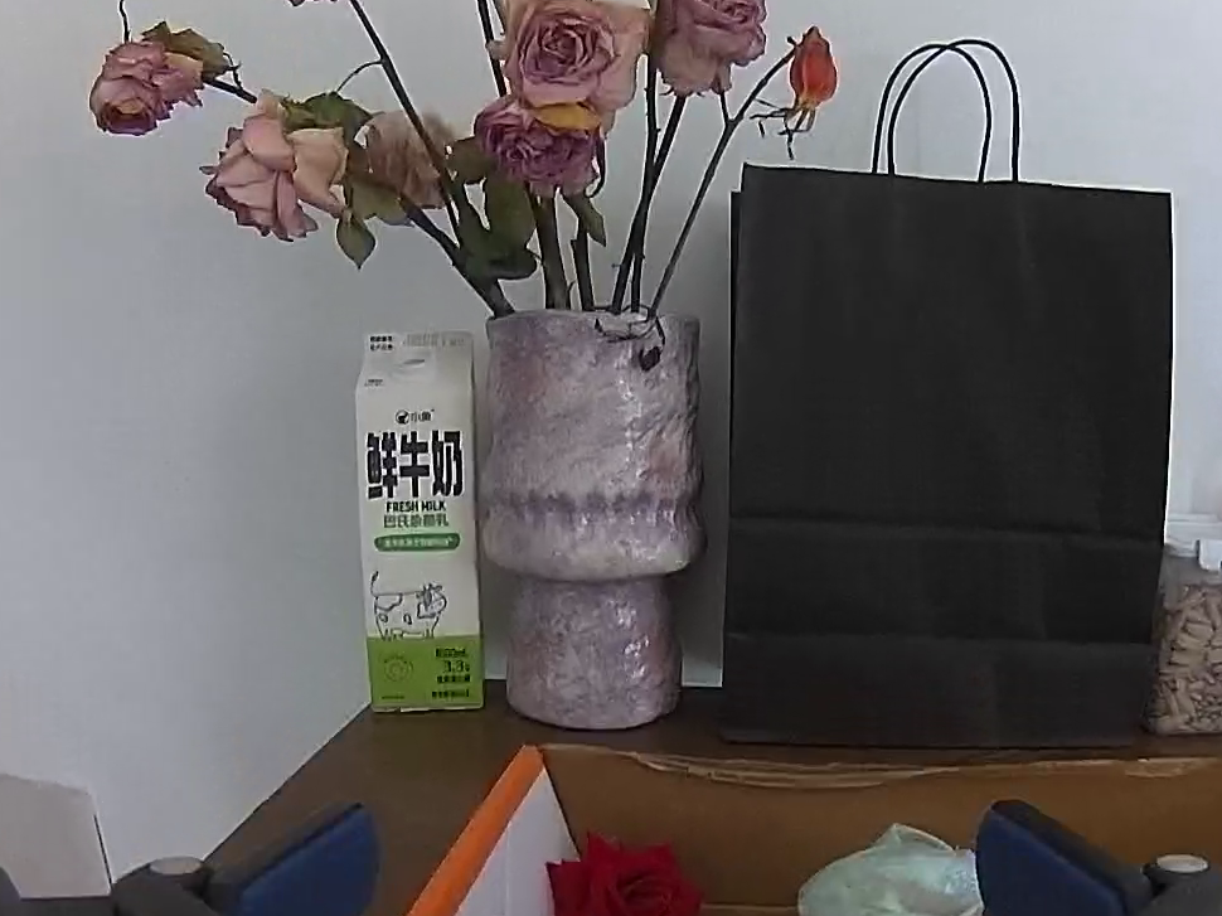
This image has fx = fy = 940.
- Regardless of distance from the camera, which is larger, the black paper bag at x=949, y=466 or the milk carton at x=420, y=523?
= black paper bag
- The milk carton at x=420, y=523 is the destination. Which way should the orange-edged cardboard box at x=940, y=775 be pushed: left or right?
= left
- To be at the black paper bag at x=949, y=466, must the orange-edged cardboard box at x=940, y=775 go farther from the camera or closer to it?
= farther
- Which side of the image would the milk carton at x=420, y=523 move toward on its way to the black paper bag at x=949, y=466, the left or the right?
= right
- If a person carried the milk carton at x=420, y=523 to the orange-edged cardboard box at x=940, y=775, would they be moving it farther from the camera or closer to the camera?
= closer
- Is the black paper bag at x=949, y=466 located up or down from the orange-edged cardboard box at x=940, y=775, as seen in the picture?
= up
